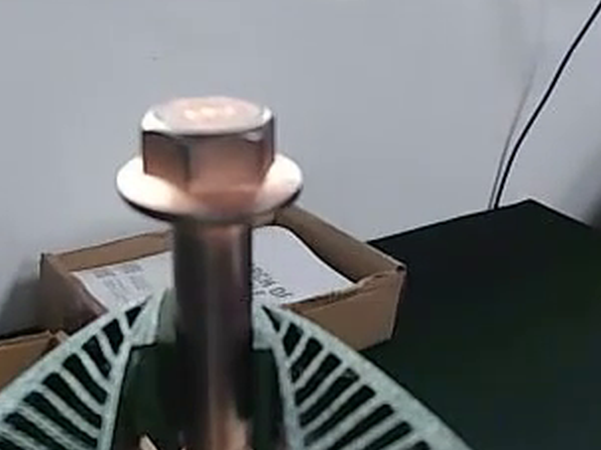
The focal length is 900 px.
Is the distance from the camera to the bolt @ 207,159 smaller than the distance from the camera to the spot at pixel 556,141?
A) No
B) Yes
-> B) Yes
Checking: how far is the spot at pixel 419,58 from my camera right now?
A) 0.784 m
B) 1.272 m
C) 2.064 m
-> A) 0.784 m
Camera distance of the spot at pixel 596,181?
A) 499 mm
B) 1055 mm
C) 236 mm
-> B) 1055 mm
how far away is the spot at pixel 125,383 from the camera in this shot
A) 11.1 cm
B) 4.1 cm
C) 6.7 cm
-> A) 11.1 cm
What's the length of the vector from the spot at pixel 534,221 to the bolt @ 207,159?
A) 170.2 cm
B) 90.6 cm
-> B) 90.6 cm
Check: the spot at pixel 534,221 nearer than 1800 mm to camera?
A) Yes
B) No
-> A) Yes
